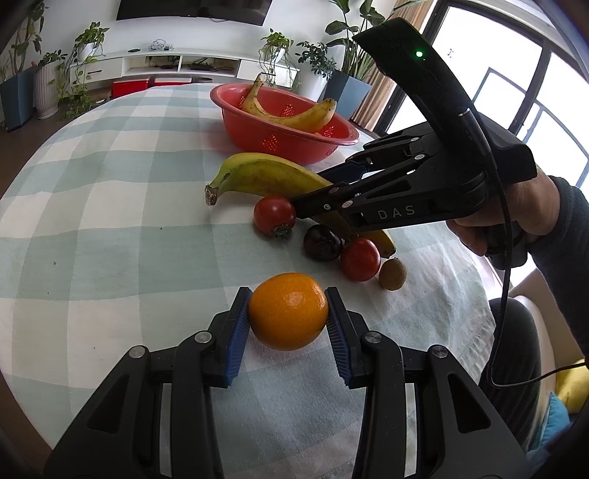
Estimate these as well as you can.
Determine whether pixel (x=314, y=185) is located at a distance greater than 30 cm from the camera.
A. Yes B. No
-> B
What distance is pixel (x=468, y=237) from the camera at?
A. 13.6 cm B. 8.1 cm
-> A
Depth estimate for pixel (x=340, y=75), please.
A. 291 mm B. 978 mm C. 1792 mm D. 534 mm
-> C
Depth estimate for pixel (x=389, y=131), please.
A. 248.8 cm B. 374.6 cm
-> A
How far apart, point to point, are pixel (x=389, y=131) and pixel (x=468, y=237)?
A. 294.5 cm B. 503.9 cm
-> A
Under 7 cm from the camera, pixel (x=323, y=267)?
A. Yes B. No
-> B
